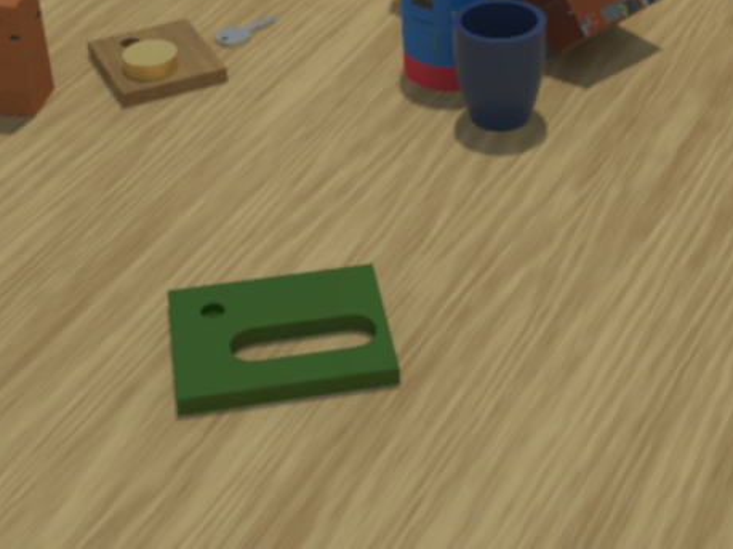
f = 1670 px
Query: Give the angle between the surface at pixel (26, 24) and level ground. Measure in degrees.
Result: 89°.
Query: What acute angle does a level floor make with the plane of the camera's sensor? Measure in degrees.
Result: 53°.
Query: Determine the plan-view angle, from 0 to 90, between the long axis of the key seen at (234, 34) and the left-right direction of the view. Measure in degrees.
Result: 43°.
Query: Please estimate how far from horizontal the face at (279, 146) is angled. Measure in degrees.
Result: 0°.
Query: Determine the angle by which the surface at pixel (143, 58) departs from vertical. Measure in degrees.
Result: 88°.
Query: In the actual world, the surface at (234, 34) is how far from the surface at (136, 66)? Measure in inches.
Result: 3 inches.
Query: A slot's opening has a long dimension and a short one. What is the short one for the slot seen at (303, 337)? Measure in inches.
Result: 1 inch.
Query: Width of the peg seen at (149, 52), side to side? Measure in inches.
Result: 1 inch.
